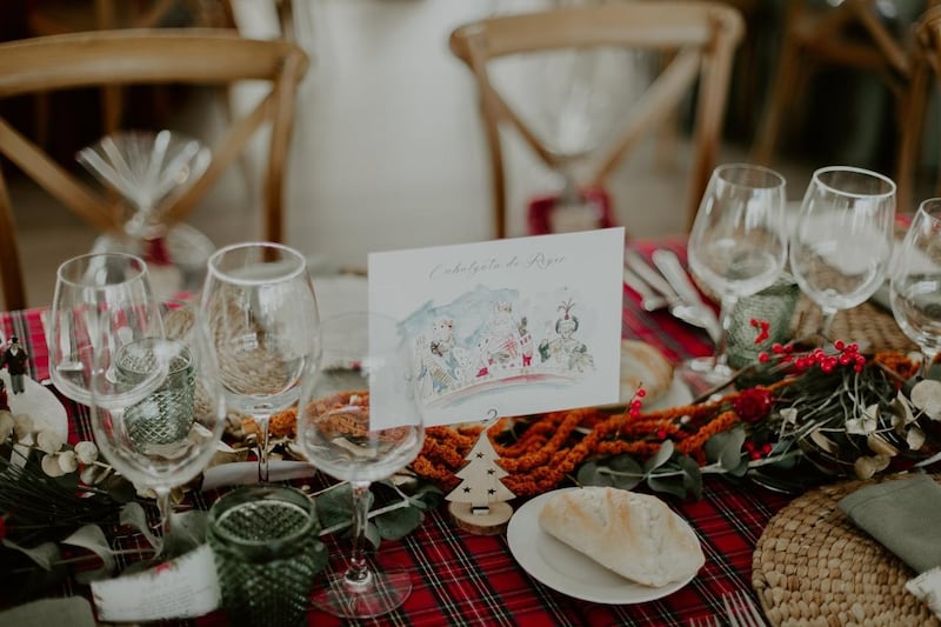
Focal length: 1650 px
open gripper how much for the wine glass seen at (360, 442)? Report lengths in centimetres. approx. 8.2 centimetres
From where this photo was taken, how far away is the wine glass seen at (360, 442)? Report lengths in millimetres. approx. 1134 millimetres
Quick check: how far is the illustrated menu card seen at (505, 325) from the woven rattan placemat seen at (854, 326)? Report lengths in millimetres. approx. 396 millimetres
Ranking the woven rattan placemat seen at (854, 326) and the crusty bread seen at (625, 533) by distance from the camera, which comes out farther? the woven rattan placemat
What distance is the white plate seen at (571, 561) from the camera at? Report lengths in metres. approx. 1.138 metres
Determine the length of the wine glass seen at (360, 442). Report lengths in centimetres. approx. 20.4 centimetres
